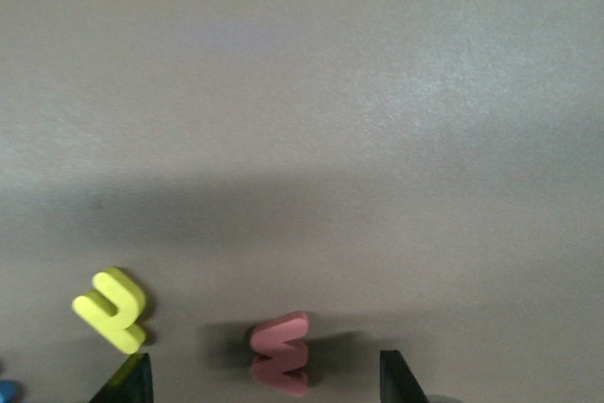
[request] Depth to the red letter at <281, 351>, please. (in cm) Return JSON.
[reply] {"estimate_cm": 16.3}
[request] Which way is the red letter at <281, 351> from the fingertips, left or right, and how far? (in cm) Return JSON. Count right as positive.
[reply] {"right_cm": 0.6}
